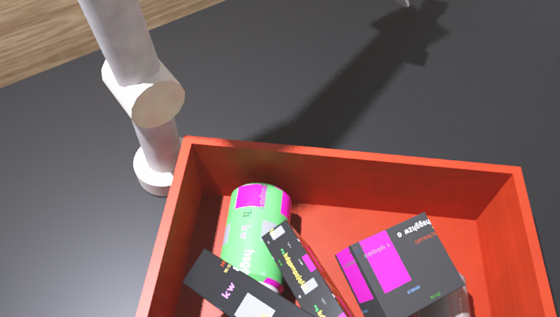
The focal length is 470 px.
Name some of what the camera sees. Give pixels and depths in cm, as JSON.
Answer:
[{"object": "box", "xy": [399, 269], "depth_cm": 46.5}]

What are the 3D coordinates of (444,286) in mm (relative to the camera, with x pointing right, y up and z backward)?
(164, -128, -470)

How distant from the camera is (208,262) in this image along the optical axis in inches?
18.84

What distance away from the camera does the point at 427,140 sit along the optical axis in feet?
2.38

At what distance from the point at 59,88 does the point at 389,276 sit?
23.66 inches

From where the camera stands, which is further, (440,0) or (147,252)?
(440,0)

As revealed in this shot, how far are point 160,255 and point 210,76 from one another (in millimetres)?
392

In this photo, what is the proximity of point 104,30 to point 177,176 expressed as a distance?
177 millimetres

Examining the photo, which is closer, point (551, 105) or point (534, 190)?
point (534, 190)

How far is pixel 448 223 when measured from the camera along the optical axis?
2.099 ft

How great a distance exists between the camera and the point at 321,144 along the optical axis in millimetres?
715

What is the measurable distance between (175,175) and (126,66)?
13.2 centimetres

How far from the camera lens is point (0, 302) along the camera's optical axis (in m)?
0.56

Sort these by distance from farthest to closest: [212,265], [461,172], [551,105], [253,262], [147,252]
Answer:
1. [551,105]
2. [147,252]
3. [461,172]
4. [253,262]
5. [212,265]

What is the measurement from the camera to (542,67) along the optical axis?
825 mm

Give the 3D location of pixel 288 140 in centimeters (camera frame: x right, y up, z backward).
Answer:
(1.4, 2.7, -71.6)

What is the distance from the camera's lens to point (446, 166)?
21.71 inches

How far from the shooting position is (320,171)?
0.58 metres
